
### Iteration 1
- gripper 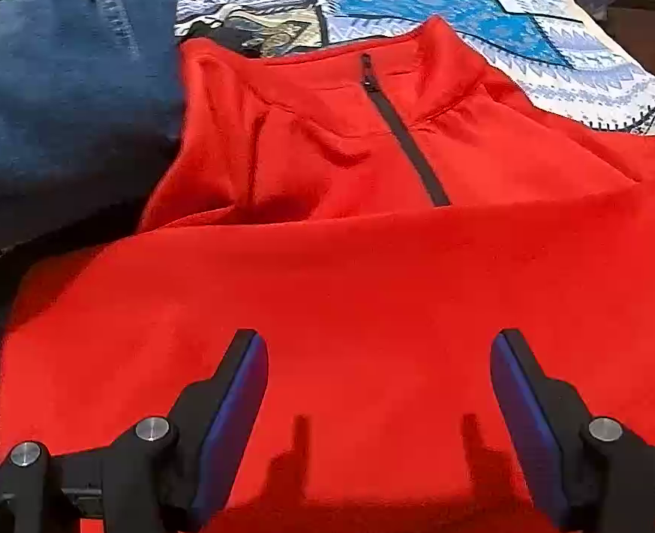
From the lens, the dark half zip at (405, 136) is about 10.4 inches away.
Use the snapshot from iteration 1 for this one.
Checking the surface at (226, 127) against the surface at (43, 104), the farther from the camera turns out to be the surface at (226, 127).

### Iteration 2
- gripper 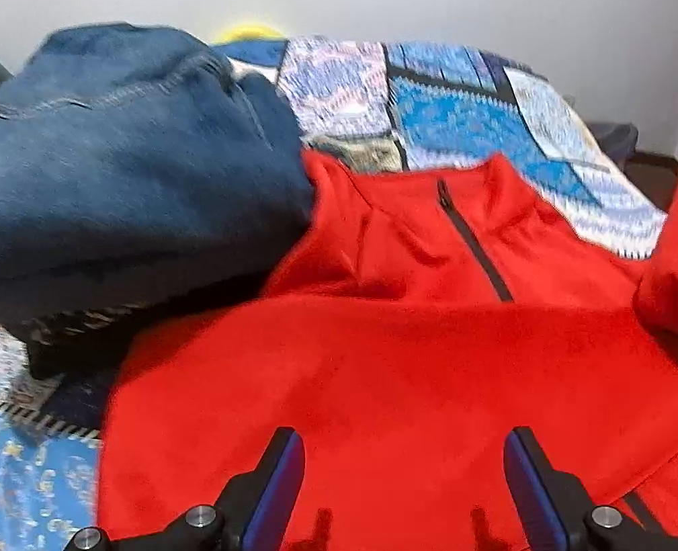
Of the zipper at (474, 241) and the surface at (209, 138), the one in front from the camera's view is the surface at (209, 138).
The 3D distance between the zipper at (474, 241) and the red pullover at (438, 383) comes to 5.1 inches.
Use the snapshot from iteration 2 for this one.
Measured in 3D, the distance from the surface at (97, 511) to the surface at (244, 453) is 3.7 inches.

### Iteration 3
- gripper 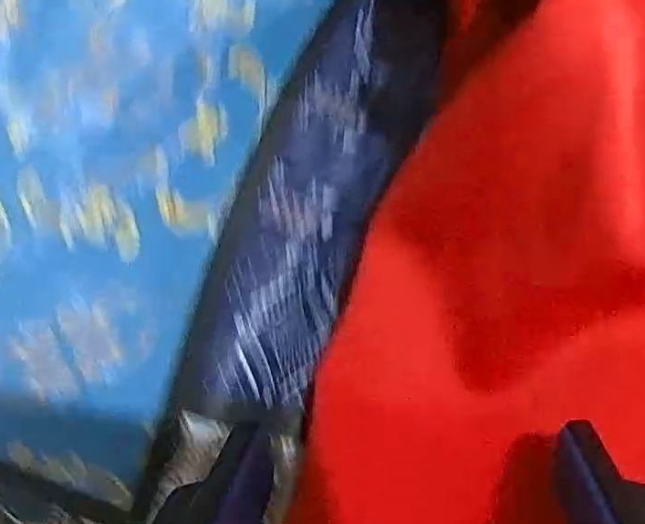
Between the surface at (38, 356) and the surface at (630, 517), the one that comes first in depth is the surface at (630, 517).
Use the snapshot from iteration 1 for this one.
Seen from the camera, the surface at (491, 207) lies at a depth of 9.0 inches.
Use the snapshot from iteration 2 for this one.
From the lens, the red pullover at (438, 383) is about 7.9 inches away.
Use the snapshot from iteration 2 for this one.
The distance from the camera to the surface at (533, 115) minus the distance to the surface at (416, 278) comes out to 12.8 inches.
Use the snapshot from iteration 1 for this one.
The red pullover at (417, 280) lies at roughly 8.1 inches from the camera.
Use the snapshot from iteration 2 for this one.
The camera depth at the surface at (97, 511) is 6.5 inches.
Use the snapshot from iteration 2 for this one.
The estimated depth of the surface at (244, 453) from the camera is 7.2 inches.
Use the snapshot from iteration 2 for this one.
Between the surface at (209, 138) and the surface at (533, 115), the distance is 23.1 inches.
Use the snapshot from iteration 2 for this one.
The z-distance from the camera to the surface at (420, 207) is 12.1 inches.
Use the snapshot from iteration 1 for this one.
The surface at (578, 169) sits 10.1 inches from the camera.
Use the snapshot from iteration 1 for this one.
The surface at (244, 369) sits 4.0 inches from the camera.
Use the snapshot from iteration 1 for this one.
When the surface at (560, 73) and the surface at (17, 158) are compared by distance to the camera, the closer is the surface at (17, 158).
